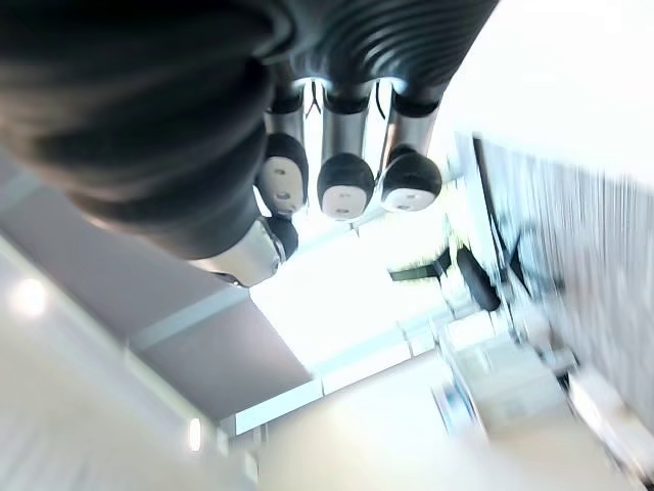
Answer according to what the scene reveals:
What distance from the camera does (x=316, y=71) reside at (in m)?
0.081

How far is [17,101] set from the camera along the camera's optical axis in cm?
4.7

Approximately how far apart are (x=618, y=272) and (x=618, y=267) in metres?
0.032

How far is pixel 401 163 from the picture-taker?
0.122 meters

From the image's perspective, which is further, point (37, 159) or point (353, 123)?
point (353, 123)

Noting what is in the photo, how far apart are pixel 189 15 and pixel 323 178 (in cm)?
8.2

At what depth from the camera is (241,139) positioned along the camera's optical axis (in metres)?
0.067

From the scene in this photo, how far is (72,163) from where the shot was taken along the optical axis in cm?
5.5

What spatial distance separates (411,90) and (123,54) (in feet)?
0.249

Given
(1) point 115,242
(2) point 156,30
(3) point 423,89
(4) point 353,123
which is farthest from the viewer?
(1) point 115,242

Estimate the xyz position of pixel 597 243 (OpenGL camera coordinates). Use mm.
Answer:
(1370, 67, -1509)

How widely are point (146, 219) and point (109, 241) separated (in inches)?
113.76

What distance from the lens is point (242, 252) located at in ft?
0.336

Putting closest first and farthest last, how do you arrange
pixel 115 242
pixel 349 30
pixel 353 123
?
pixel 349 30
pixel 353 123
pixel 115 242

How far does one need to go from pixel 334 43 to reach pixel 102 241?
9.624ft

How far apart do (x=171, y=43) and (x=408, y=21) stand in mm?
51

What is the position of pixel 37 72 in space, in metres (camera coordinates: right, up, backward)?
(-0.041, 0.027, -0.043)

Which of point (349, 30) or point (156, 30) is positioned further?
point (349, 30)

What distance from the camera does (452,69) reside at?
84 mm

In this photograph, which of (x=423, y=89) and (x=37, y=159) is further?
(x=423, y=89)

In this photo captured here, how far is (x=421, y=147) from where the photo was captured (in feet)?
0.398

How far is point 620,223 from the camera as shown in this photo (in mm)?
1305

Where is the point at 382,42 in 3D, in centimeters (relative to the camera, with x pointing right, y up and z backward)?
(1.5, 5.0, -7.2)
